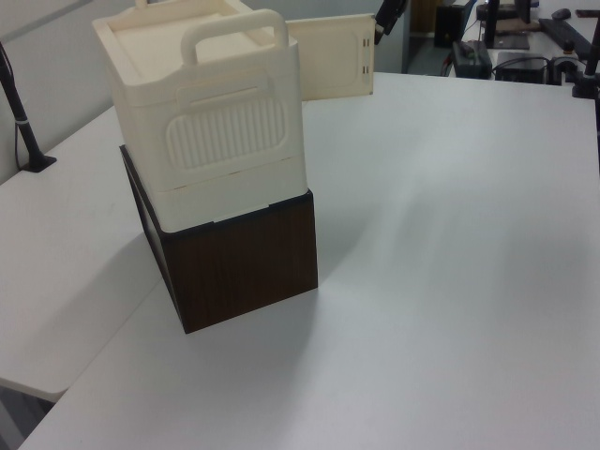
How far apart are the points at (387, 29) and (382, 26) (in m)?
0.105
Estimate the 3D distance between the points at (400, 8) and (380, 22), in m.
0.051
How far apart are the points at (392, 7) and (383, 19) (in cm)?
2.6
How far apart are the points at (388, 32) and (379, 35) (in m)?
0.101
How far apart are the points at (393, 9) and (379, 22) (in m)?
0.033
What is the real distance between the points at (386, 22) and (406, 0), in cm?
6.7
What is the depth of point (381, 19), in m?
1.046
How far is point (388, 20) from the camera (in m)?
1.042
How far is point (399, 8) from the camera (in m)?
1.065
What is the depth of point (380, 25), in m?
1.069
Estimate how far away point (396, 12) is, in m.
1.064
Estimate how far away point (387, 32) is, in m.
1.168
